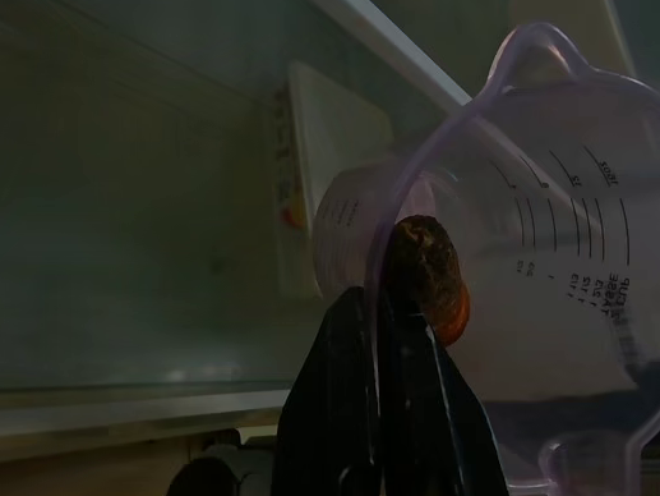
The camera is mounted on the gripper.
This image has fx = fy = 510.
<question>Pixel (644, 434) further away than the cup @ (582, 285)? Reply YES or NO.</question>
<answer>NO.</answer>
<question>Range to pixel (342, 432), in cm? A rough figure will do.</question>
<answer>7 centimeters.</answer>
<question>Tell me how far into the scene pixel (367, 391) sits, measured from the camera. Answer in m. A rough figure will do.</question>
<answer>0.07 meters.</answer>
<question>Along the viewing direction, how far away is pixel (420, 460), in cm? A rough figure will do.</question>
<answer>6 centimeters.</answer>
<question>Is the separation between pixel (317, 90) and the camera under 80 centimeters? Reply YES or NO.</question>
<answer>YES.</answer>
